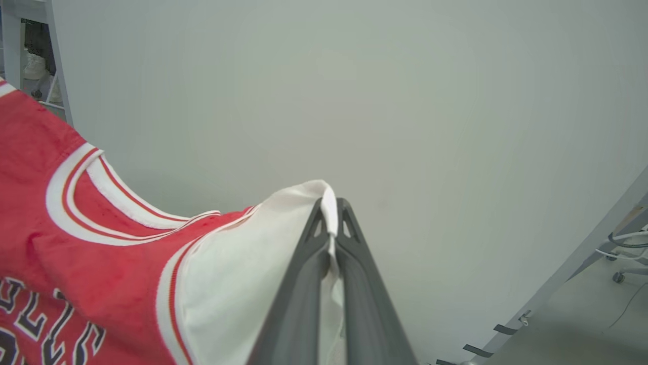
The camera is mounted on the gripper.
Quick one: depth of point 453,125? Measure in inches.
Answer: approx. 15.3 in
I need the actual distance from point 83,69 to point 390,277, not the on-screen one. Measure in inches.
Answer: approx. 34.1 in
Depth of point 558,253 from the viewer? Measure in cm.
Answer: approx. 42.0 cm
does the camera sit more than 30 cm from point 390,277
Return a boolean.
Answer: true
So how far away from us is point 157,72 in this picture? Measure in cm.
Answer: approx. 51.2 cm
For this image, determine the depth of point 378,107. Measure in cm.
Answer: approx. 41.2 cm
